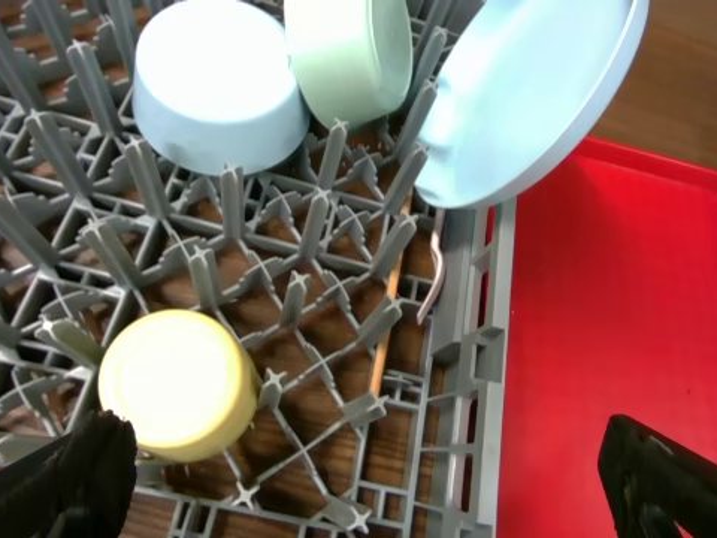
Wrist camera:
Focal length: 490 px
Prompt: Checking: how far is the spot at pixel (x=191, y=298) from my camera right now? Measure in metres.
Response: about 0.330 m

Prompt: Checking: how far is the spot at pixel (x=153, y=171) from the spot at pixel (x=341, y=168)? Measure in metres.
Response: about 0.147 m

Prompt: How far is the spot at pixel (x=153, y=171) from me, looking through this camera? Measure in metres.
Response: about 0.288 m

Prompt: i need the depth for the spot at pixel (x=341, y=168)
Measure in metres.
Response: about 0.386 m

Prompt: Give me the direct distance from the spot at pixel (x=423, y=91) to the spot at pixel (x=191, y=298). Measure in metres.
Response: about 0.208 m

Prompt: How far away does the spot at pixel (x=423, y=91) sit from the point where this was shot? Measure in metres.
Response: about 0.321 m

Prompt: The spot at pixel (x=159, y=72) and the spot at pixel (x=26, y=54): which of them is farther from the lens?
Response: the spot at pixel (x=26, y=54)

